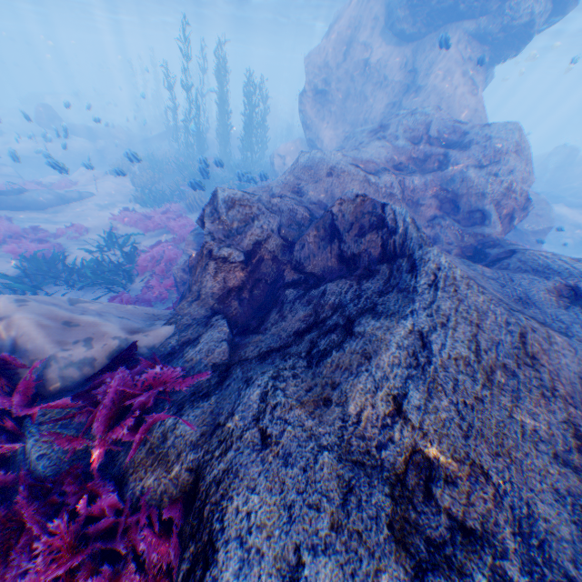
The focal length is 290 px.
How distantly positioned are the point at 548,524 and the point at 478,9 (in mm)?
17864

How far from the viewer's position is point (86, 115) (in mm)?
36812

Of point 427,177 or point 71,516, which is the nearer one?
point 71,516

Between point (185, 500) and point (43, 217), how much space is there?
16.2m

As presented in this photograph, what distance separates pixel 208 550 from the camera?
6.78 ft

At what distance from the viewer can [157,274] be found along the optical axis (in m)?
9.59

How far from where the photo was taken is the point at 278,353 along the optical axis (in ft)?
11.6

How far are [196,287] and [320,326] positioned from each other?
2461mm

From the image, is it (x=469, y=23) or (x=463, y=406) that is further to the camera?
(x=469, y=23)

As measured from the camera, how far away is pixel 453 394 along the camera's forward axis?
107 inches

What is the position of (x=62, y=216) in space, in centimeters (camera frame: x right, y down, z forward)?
(-1095, -355, 1393)

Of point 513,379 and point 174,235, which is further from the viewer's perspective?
point 174,235

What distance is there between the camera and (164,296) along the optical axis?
8.75 meters

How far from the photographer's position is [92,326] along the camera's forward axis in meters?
3.91

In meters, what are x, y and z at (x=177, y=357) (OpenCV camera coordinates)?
(-1.44, 0.85, 3.71)

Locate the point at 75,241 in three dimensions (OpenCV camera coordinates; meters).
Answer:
(-8.85, -2.04, 11.98)

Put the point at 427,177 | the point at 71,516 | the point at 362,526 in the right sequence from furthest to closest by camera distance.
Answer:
the point at 427,177, the point at 71,516, the point at 362,526

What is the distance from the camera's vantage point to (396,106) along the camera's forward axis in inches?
565

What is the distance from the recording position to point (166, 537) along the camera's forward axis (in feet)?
7.45

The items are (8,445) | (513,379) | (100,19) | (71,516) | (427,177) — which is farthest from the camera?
(100,19)

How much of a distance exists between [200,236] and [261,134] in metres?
18.1

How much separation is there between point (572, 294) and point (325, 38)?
18.4m

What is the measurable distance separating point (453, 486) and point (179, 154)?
26.2 meters
